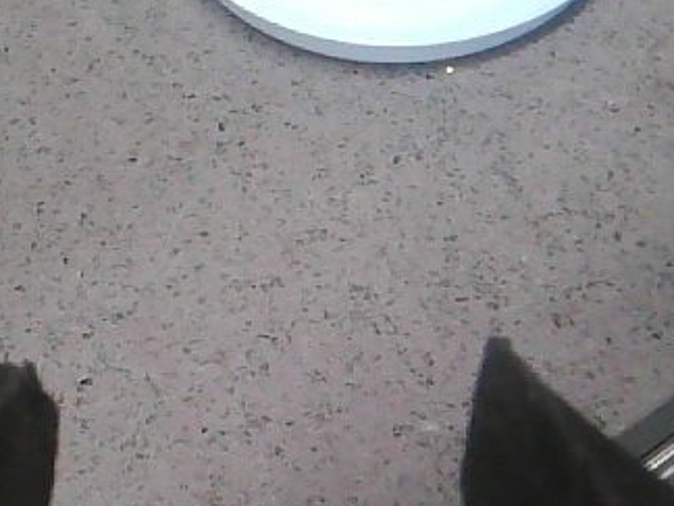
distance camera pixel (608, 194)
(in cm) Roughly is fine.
34
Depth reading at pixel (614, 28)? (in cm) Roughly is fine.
38
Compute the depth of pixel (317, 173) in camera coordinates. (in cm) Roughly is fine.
34
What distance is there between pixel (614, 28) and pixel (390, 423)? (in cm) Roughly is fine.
17
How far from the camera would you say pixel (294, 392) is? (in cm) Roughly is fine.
30
